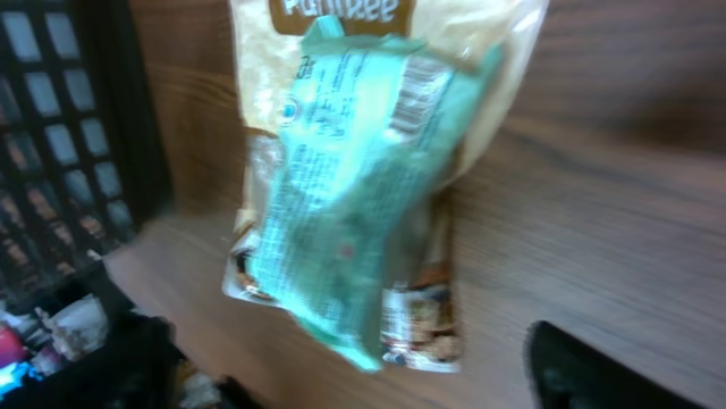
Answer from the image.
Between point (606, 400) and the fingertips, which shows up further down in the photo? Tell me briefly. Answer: In the photo, point (606, 400) appears further down.
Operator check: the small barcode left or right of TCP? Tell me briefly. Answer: I'd say right.
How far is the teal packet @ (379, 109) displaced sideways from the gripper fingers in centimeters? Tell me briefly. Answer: Something like 0.7 centimetres right.
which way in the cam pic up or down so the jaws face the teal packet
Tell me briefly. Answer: Up, in its own frame.
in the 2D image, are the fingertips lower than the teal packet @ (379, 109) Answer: Yes.
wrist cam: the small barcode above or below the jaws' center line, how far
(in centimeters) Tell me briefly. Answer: I'd say 5.9 centimetres up.
